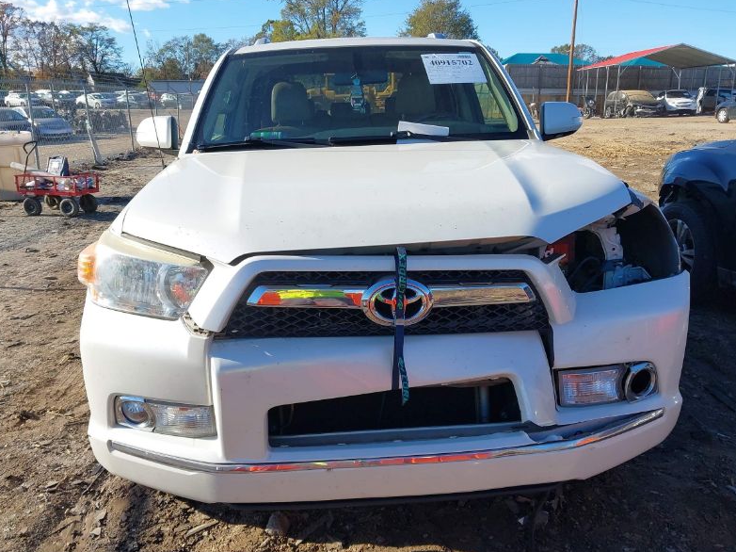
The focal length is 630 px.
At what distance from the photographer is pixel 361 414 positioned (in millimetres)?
2007

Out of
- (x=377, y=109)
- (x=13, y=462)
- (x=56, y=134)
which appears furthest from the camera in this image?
(x=56, y=134)

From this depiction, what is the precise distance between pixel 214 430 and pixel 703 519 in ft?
6.15

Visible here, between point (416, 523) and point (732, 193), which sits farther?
point (732, 193)

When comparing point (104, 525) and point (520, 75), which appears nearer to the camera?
point (104, 525)

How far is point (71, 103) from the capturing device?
616 inches

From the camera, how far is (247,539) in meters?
2.34

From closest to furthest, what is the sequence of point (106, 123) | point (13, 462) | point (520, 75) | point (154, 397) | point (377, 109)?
point (154, 397)
point (13, 462)
point (377, 109)
point (106, 123)
point (520, 75)

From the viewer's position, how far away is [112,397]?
199 cm

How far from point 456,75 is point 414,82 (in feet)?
0.79

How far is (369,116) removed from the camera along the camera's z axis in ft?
11.3

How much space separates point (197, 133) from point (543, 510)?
2.47m

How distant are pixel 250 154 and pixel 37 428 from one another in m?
1.73

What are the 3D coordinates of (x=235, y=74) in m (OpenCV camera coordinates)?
(-0.77, -1.17, 3.66)

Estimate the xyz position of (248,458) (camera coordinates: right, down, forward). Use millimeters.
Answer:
(-352, 535, 1849)

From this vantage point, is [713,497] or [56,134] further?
[56,134]

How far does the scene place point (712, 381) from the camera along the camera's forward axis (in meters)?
3.51

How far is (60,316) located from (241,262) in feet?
11.8

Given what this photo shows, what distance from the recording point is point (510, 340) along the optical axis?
1.91 meters

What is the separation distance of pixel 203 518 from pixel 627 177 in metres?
10.4

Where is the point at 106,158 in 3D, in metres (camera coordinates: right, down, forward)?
(-6.62, -2.97, 15.92)

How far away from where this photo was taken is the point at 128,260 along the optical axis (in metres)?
2.03

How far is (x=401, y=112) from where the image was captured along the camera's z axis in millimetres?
3508
